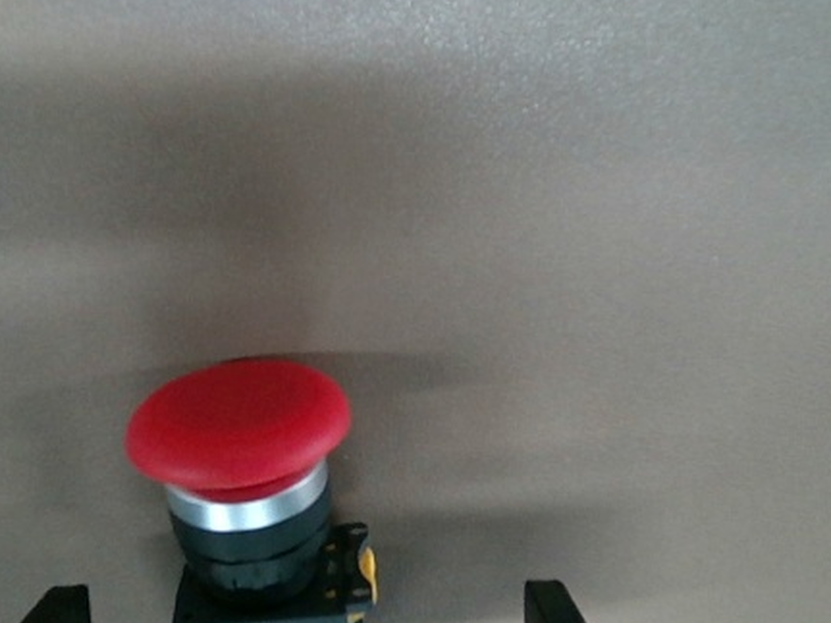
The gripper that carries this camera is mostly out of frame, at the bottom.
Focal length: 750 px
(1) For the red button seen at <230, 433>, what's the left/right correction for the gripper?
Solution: 0.011 m to the left
